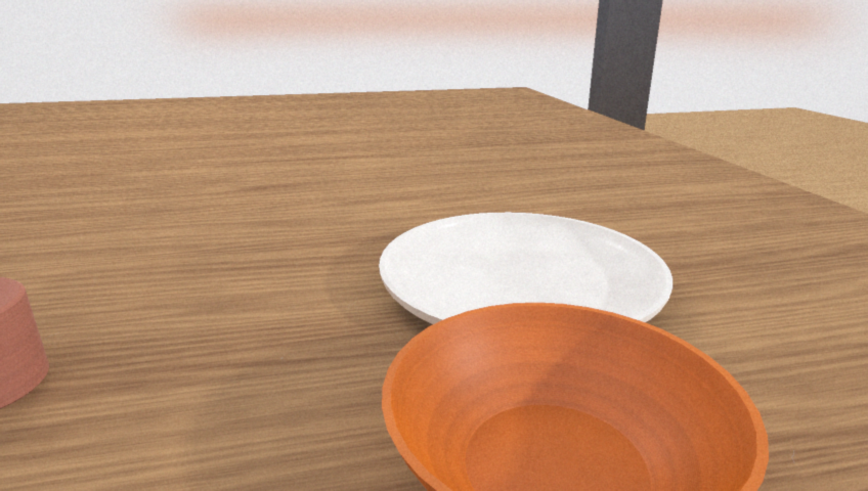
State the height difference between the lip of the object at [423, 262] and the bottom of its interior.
0.013 m
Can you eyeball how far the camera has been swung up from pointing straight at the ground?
67°
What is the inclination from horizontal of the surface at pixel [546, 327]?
61°
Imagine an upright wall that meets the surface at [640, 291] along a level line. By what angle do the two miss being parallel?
70°
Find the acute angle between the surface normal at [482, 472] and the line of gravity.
0°
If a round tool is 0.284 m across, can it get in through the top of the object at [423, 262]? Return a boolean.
false
